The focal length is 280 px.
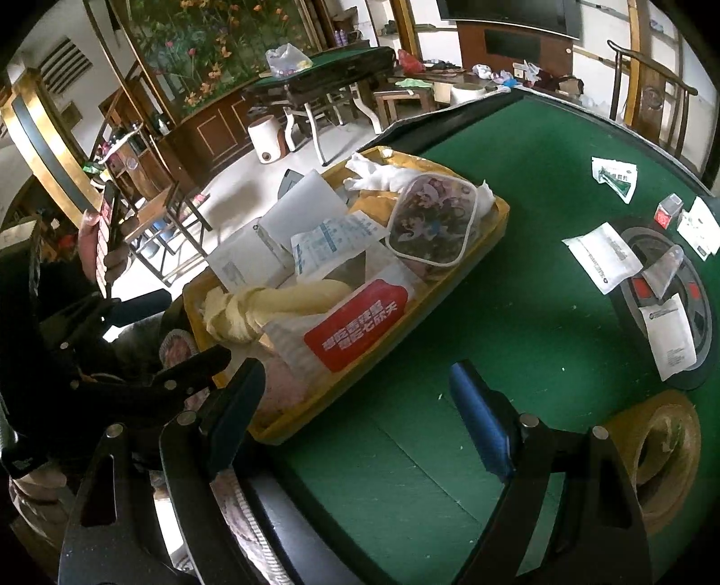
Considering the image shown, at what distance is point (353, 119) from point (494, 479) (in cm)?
282.1

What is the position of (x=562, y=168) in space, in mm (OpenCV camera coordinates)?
(296, -180, 284)

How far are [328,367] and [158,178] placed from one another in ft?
7.29

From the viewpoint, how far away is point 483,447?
7.4 cm

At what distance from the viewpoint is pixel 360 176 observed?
30.8 centimetres

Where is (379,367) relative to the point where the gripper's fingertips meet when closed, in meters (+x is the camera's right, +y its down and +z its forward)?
(0.017, 0.020, 0.080)

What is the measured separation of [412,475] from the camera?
15.8 cm

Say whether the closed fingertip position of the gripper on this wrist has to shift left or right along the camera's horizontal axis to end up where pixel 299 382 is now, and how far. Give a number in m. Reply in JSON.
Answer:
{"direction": "left", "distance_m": 0.040}

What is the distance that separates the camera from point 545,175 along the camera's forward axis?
0.926ft

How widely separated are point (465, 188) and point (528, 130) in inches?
12.36

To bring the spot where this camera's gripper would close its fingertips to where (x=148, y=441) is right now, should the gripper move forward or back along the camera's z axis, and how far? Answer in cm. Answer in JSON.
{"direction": "back", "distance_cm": 4.7}

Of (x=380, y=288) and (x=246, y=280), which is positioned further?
(x=246, y=280)

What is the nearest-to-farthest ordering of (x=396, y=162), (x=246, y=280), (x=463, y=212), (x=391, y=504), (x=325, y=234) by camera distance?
(x=391, y=504) < (x=463, y=212) < (x=325, y=234) < (x=246, y=280) < (x=396, y=162)

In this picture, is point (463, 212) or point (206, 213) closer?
point (463, 212)

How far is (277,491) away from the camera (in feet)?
0.54

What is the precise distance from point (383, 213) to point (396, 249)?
7.3cm

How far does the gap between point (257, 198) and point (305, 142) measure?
2.665 feet

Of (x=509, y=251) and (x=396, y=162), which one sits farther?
(x=396, y=162)

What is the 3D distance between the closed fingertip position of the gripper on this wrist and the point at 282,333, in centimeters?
7.6

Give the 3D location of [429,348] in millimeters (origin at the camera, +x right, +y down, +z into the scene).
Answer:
(57, 42, 208)

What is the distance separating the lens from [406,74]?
2.00 m

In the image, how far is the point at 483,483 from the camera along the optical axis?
0.14 meters

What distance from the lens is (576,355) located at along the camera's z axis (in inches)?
6.58

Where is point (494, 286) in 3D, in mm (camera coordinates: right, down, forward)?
(121, -7, 221)

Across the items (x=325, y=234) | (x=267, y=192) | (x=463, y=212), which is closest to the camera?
(x=463, y=212)

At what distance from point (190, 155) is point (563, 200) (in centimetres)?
293.6

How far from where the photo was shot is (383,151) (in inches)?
11.96
